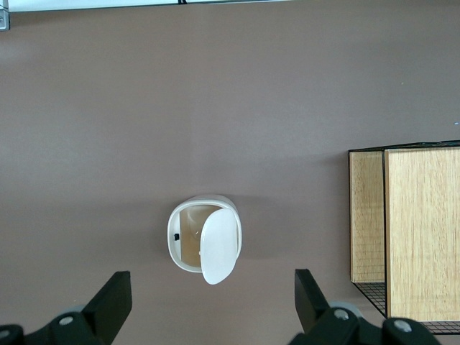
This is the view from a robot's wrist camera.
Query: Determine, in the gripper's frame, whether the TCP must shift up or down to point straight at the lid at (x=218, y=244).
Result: down
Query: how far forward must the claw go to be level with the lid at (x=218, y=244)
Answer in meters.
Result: 0.324 meters
